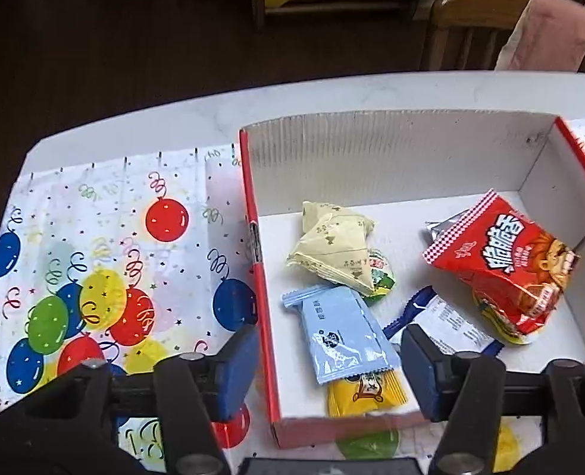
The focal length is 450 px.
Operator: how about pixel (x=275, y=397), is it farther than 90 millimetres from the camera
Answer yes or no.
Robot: Yes.
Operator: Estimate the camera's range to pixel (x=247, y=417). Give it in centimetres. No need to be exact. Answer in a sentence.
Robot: Pixel (x=247, y=417) sits 30 centimetres from the camera.
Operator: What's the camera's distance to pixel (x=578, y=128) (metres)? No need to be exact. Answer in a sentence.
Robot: The depth of pixel (x=578, y=128) is 0.48 metres.
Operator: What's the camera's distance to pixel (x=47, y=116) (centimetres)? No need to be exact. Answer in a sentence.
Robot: Seen from the camera, pixel (x=47, y=116) lies at a depth of 158 centimetres.
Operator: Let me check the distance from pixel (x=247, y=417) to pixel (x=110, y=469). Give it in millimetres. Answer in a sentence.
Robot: In the real scene, pixel (x=247, y=417) and pixel (x=110, y=469) are separated by 260 millimetres, point to point.
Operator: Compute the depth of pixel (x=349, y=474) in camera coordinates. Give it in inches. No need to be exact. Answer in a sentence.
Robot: The z-distance from the camera to pixel (x=349, y=474) is 2 inches.
